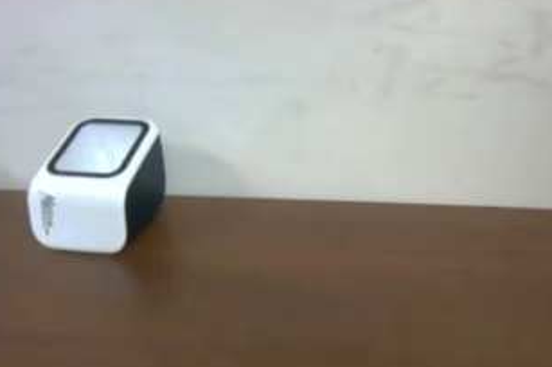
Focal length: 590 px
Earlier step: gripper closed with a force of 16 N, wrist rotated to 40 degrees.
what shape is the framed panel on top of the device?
It's a four-sided panel with rounded corners.
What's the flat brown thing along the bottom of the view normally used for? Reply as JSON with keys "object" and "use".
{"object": "brown tabletop-like surface", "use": "setting things down on"}
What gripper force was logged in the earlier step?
The logged gripper force was 16 N.
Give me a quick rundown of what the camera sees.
A small white and black boxy device with a dark-framed panel on its top sits on the left side of a brown surface. Behind it is a plain pale wall with some faint marks. The rest of the surface is clear.
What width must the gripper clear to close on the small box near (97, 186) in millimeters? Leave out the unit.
119
